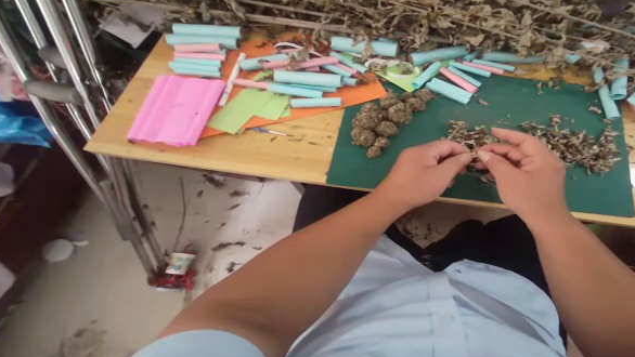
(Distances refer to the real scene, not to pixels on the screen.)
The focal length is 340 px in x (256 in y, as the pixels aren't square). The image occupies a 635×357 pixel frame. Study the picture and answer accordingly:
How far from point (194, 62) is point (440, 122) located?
1.300 ft

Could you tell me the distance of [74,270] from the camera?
125.3 centimetres

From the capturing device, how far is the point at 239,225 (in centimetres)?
121.7

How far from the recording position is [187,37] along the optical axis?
58.8 centimetres

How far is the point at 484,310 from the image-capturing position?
375 millimetres

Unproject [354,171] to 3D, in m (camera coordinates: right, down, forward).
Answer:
(0.055, -0.014, 0.488)

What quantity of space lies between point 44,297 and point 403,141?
4.297ft

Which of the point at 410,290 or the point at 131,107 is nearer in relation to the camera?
the point at 410,290

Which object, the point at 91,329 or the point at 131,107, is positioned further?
the point at 91,329

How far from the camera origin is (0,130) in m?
0.88

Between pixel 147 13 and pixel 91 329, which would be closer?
pixel 147 13

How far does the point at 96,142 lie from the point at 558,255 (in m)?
0.64

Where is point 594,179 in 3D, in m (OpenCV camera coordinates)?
(0.407, 0.002, 0.436)

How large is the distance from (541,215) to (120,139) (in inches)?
22.54

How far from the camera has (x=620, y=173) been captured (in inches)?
17.04

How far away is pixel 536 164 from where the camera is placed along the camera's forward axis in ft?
1.11

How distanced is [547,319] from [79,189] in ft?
4.37

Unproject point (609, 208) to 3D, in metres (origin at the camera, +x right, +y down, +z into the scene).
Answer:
(0.418, 0.059, 0.422)

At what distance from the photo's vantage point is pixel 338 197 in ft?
2.16

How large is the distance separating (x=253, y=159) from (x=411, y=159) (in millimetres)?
229

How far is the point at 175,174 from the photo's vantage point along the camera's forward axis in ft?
4.35

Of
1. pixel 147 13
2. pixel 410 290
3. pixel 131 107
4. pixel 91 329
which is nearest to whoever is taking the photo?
pixel 410 290

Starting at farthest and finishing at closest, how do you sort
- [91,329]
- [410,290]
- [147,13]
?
[91,329], [147,13], [410,290]
